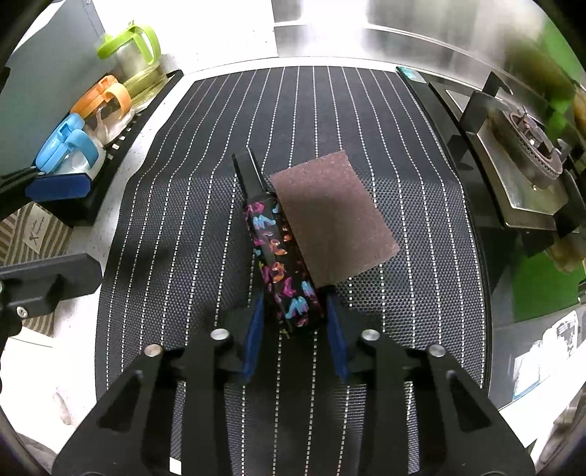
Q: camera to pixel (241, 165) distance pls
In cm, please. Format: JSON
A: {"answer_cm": 14.9}
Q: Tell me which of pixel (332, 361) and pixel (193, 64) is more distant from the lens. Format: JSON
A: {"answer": "pixel (193, 64)"}
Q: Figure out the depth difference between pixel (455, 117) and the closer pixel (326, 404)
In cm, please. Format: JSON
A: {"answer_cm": 7.5}
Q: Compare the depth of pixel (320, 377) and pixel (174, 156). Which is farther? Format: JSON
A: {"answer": "pixel (174, 156)"}
